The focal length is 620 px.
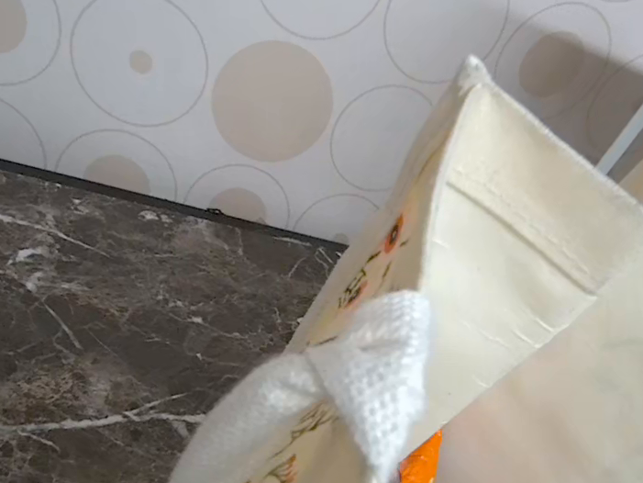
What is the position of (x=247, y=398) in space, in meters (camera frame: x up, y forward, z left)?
(-0.029, 0.116, 0.014)

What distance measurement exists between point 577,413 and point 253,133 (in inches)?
15.45

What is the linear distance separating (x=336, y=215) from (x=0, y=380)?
1.148ft

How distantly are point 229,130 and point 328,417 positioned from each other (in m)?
0.482

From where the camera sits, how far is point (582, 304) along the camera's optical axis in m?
0.193

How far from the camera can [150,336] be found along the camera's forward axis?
448mm

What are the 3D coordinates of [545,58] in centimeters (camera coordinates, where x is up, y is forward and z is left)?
(14.6, 56.5, -19.8)

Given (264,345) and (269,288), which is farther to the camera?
(269,288)

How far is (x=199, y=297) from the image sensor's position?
494 mm

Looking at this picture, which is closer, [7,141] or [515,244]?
[515,244]

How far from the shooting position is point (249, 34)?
517 mm

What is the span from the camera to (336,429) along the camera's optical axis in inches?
3.94

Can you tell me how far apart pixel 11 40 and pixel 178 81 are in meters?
0.123

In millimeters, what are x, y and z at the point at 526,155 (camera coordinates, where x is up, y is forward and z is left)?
(22, 179, -58)

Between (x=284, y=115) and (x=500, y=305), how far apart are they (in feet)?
1.312

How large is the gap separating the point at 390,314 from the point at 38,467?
320mm

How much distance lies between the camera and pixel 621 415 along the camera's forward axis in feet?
0.779

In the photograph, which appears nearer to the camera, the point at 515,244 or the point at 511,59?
the point at 515,244

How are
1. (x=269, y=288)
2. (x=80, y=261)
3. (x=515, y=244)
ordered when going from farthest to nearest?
(x=269, y=288) → (x=80, y=261) → (x=515, y=244)

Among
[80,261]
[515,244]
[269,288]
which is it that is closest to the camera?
[515,244]

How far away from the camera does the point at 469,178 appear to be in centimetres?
17.8

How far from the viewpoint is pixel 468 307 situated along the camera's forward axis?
0.193 meters

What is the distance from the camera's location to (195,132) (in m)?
0.560
